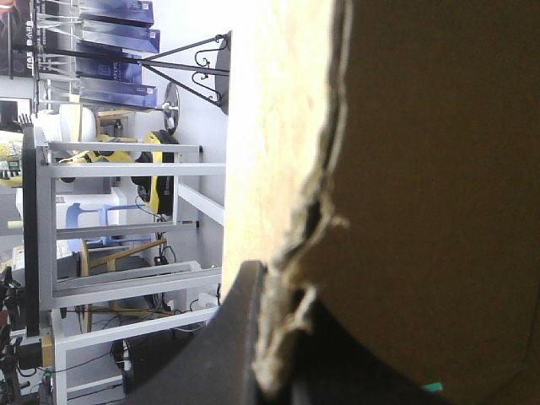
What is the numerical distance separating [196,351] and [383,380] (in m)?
0.032

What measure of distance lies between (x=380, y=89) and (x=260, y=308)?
0.175 feet

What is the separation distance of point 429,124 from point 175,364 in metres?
0.071

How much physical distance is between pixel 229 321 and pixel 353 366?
0.027 meters

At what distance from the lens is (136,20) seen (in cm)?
231.0

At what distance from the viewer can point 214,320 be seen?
8.5 cm

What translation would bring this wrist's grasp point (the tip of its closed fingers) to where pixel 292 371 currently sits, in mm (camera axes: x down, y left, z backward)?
(-1, -2, 53)

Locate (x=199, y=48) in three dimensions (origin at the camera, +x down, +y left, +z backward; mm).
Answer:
(-879, 442, -2758)

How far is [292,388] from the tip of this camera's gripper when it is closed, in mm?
58

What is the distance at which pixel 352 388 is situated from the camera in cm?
6.1

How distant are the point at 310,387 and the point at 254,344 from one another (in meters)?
0.017

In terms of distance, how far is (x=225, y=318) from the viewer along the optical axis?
0.086m

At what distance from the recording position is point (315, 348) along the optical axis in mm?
74

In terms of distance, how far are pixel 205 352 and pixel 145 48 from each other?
2.469m

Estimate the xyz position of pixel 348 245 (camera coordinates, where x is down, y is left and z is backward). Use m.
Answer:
(0.014, -0.018, -0.092)

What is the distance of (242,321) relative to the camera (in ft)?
0.275

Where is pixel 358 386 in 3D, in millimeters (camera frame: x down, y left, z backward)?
(30, -13, -61)

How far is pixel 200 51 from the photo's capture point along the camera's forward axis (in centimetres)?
267.8

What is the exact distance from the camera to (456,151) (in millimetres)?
98

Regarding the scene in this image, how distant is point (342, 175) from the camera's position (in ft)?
0.291
